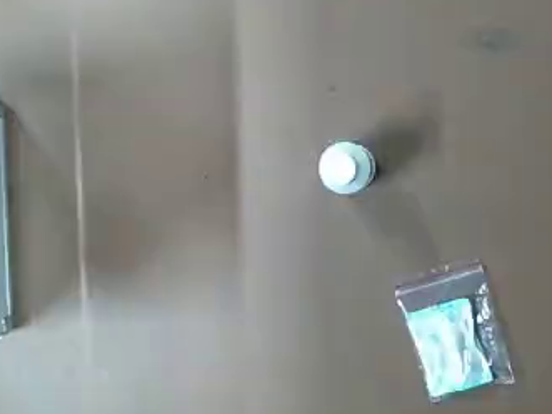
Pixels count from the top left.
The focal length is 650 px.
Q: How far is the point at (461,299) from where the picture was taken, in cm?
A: 61.6 centimetres.
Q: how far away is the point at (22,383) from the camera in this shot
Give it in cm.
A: 73.6 centimetres.
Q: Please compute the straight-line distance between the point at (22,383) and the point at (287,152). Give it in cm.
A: 38.2 centimetres.
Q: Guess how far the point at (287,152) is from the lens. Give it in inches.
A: 25.5 inches.
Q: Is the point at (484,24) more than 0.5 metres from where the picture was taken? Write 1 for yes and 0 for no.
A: 1
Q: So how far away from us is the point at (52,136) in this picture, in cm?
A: 70.6 centimetres.
